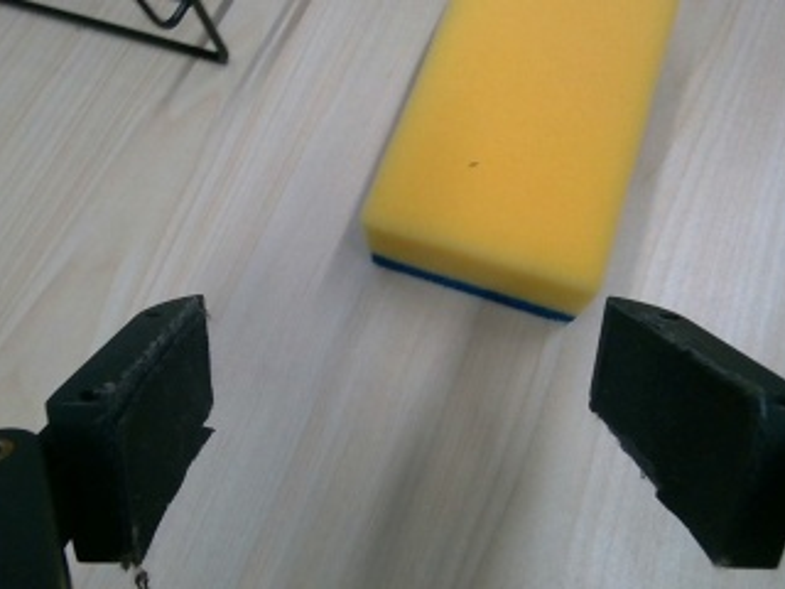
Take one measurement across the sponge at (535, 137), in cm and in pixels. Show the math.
True size ~ 6.7 cm
Edges: (408, 103), (631, 164)
Size in pixels = sqrt((631 - 408)**2 + (164 - 103)**2) = 231 px
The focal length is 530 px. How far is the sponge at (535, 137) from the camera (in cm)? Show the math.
Distance = focal length * true size / size in pixels = 530 * 6.7 / 231 = 15.4 cm
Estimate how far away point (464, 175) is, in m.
0.154
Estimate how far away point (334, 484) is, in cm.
16.6
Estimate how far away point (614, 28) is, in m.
0.163
